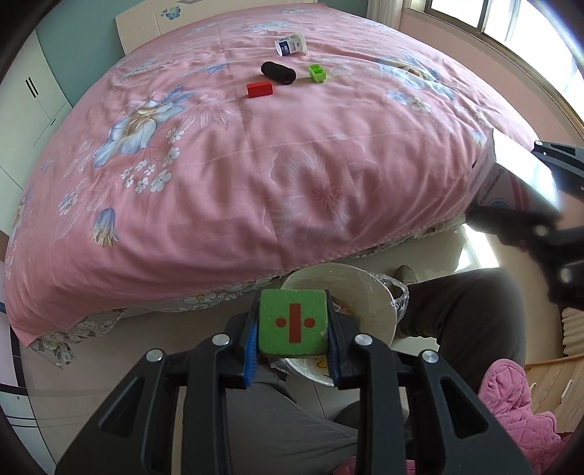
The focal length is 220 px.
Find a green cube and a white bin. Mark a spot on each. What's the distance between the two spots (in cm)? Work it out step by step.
Green cube: at (292, 322), depth ≈ 9.1 cm
White bin: at (369, 292), depth ≈ 43.3 cm
Difference in the image plane ≈ 16.8 cm
Depth difference = 43.3 - 9.1 = 34.2 cm
Distance = √(difference in the image plane² + depth difference²) = √(16.8² + 34.2²) = 38.1 cm
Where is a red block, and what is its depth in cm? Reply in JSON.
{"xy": [259, 90], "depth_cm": 29.5}
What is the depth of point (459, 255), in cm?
74.8
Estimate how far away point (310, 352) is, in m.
0.084
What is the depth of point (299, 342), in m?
0.086
